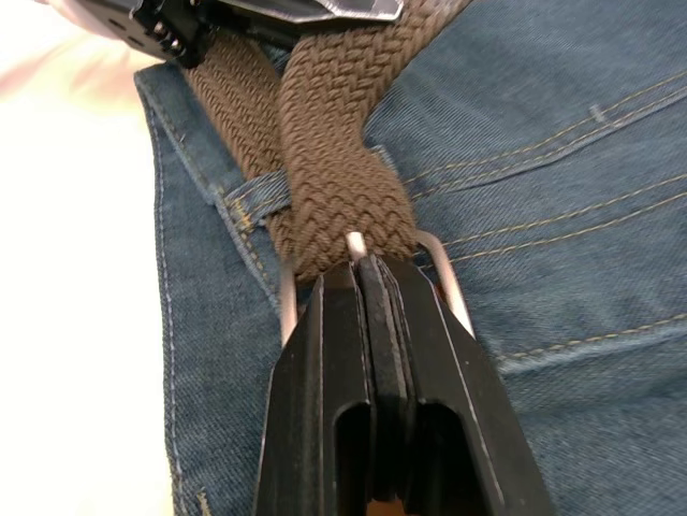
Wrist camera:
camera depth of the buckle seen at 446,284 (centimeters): 8.8
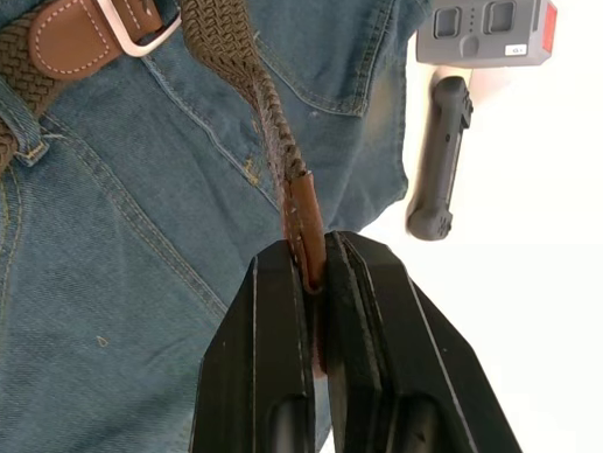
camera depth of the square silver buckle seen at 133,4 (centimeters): 19.5
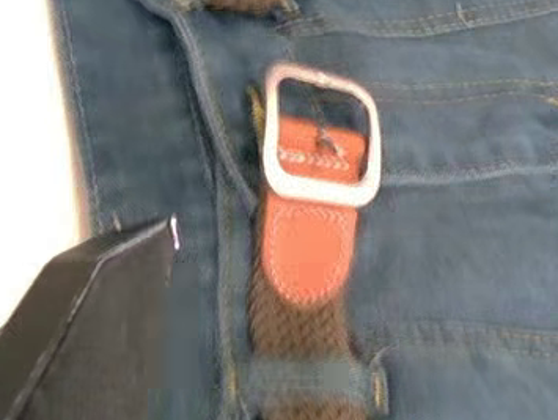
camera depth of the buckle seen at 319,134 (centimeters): 20.3
